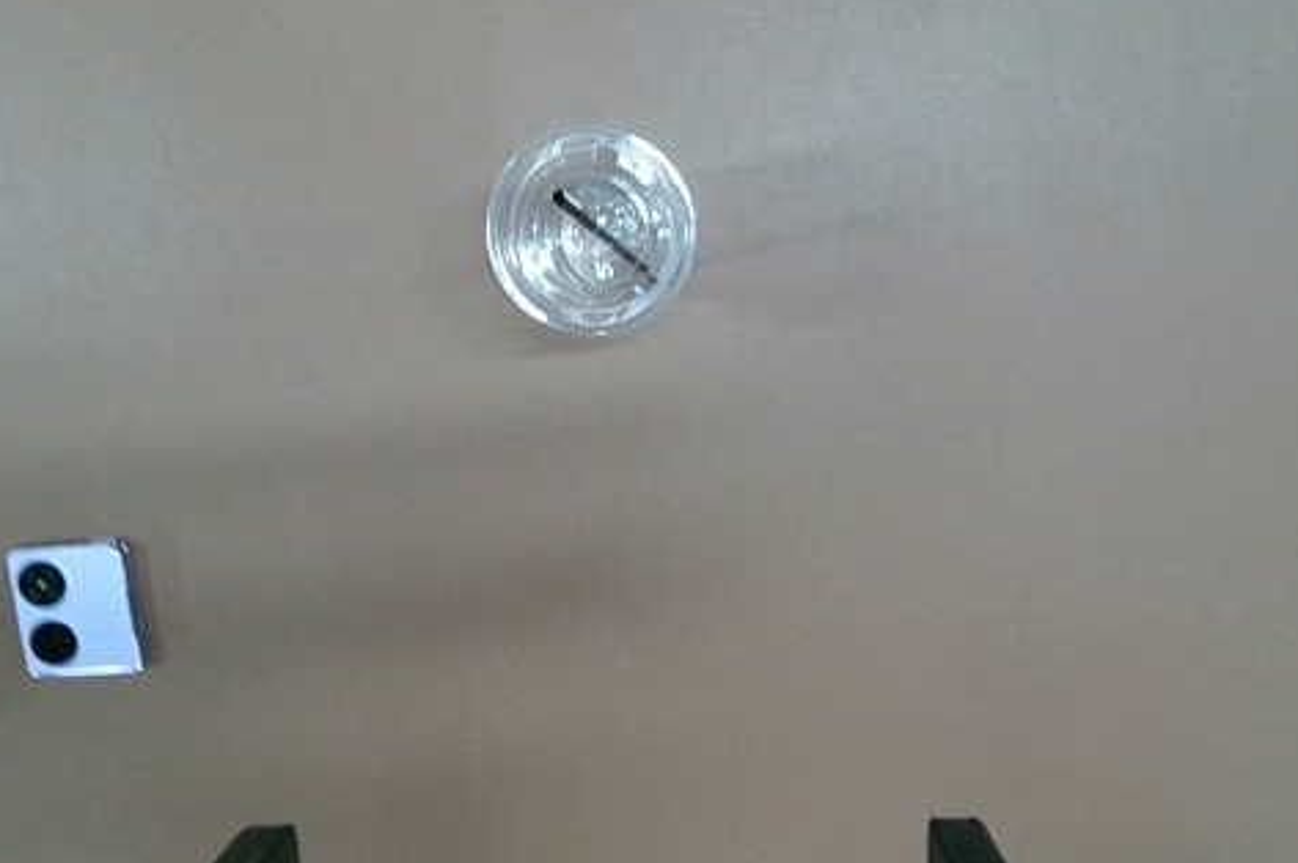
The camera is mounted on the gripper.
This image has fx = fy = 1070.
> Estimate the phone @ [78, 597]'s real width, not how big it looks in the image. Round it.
8 cm.
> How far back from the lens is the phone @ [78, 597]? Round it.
67 cm.
